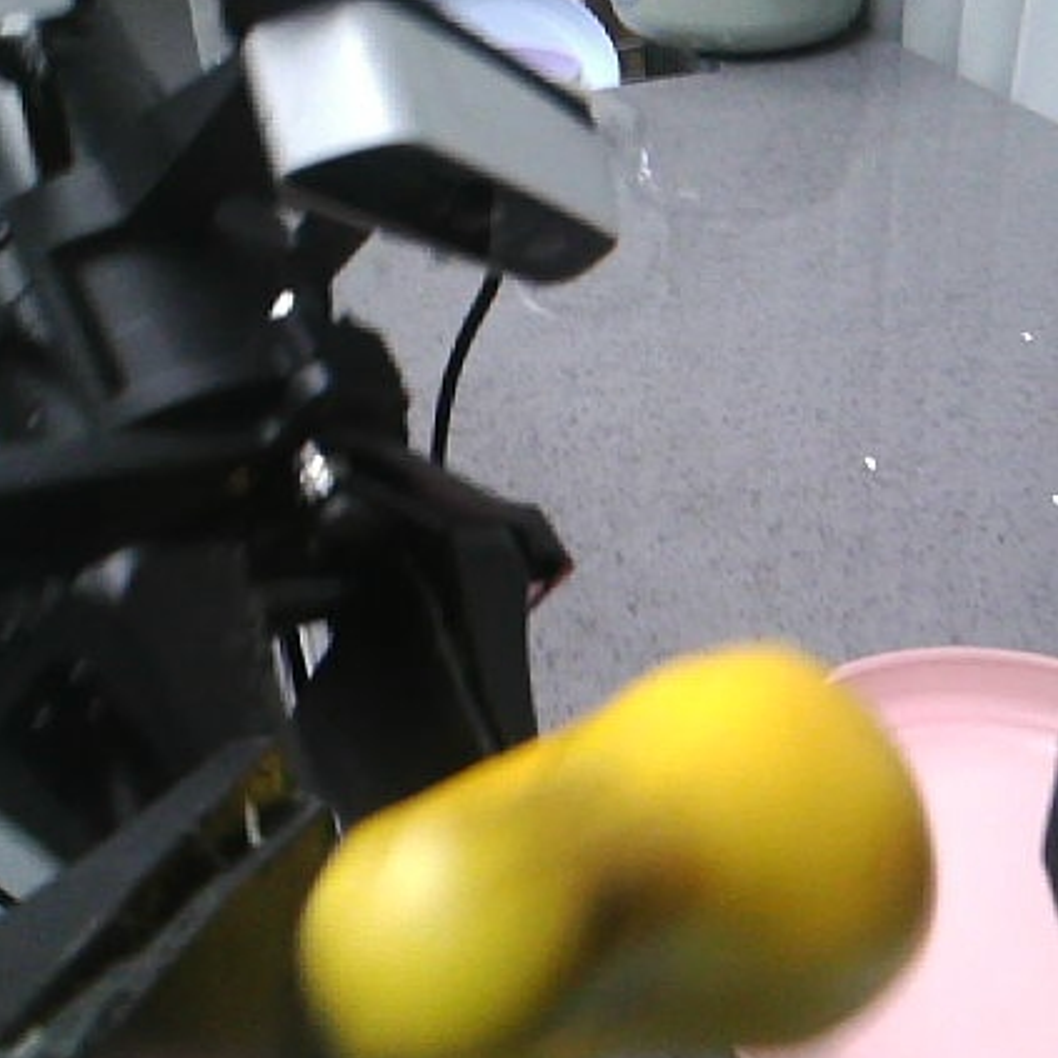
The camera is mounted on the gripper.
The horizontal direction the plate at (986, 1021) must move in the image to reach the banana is left.
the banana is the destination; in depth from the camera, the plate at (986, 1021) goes closer
